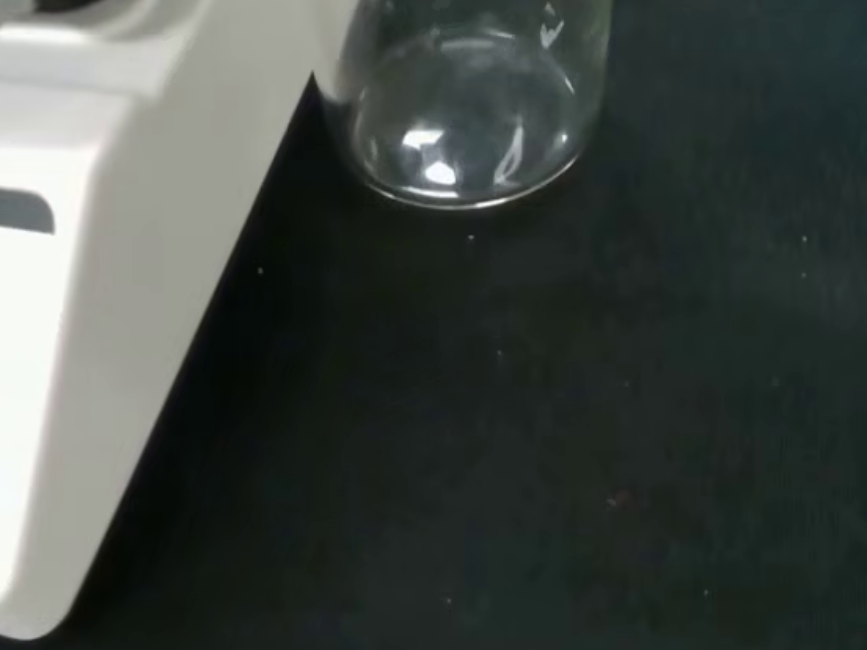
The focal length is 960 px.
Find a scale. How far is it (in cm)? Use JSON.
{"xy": [66, 165], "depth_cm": 14.8}
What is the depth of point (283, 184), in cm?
23.0
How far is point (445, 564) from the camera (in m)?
0.175
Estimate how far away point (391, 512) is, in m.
0.182
